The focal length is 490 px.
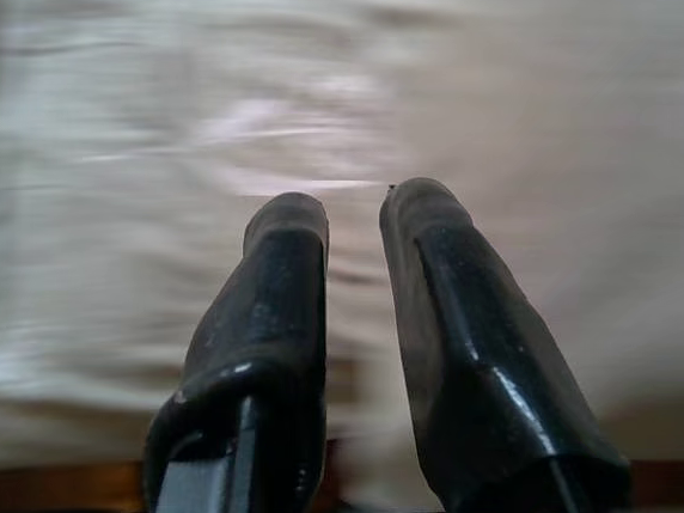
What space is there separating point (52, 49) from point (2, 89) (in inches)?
1.57

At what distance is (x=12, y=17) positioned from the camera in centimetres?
30.1

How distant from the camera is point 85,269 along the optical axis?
0.27 m

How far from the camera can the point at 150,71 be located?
27.6 cm

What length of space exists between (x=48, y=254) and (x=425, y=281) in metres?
0.27

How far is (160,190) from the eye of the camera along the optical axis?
0.859 ft

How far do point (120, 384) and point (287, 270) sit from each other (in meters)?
0.23

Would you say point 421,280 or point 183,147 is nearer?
point 421,280

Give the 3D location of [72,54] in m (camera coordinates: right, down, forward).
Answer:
(-0.167, -0.125, 0.290)

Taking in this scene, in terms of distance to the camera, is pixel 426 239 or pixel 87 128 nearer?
pixel 426 239

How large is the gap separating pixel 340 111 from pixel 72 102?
0.551ft

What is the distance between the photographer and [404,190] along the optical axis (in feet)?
0.30

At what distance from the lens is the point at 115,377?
258 mm

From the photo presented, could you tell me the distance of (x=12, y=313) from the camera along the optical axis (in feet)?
0.90

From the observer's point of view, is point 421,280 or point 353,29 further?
point 353,29

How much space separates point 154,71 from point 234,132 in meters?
0.07

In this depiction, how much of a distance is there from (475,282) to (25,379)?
0.953ft

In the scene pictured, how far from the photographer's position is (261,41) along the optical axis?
0.26m

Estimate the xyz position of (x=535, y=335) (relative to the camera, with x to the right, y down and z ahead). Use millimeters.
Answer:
(25, 10, 61)

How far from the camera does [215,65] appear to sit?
0.872 ft

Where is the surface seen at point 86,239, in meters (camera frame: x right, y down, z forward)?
(-0.144, -0.009, 0.268)
